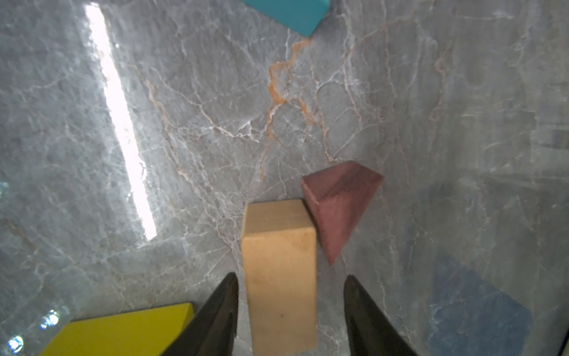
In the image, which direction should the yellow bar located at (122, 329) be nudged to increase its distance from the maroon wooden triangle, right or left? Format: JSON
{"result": "left"}
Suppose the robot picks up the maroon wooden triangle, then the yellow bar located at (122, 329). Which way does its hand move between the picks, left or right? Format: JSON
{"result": "left"}
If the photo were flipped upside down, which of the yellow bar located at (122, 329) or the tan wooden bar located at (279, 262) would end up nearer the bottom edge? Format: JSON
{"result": "the tan wooden bar"}
